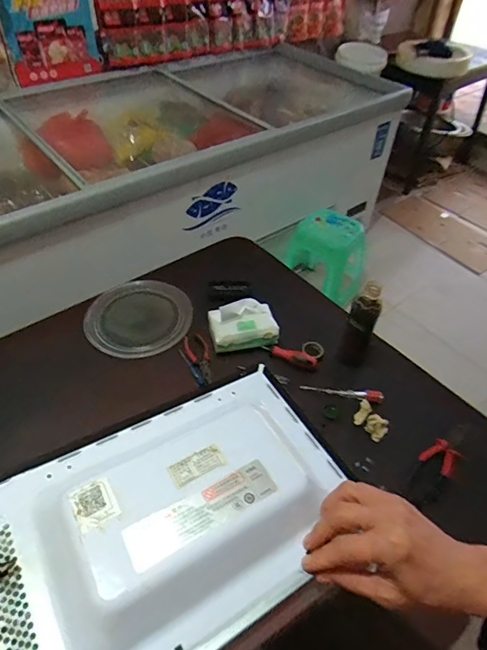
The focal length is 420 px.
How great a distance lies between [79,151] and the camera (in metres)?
1.76

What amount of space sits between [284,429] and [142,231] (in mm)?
1210

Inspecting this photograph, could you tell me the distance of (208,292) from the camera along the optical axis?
41.08 inches

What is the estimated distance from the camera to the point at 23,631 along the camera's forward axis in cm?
33.5

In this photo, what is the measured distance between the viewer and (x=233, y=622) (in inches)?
14.28

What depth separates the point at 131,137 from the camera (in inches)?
83.18

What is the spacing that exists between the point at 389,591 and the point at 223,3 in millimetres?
2742

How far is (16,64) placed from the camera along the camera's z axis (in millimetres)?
1838

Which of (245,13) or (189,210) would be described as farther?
(245,13)

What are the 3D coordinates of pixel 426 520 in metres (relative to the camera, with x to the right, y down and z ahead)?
(0.170, 0.181, 0.389)

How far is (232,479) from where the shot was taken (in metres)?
0.41

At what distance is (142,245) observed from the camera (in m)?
1.56

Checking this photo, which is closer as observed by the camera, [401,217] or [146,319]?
[146,319]

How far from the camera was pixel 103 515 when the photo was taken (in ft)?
1.22

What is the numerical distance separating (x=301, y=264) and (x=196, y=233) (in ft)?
2.49

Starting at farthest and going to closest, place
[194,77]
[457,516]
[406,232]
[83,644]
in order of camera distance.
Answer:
[406,232] → [194,77] → [457,516] → [83,644]

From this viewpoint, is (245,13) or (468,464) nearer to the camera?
(468,464)

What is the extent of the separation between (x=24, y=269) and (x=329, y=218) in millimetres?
1250

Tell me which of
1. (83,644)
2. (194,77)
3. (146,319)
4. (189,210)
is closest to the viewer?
(83,644)

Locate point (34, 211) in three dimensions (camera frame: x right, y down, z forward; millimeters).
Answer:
(-680, -370, 1363)

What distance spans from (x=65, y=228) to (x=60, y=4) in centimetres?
119.0

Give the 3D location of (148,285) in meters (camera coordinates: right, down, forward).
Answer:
(-0.235, -0.098, 1.036)

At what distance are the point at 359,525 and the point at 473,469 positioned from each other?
0.50 meters
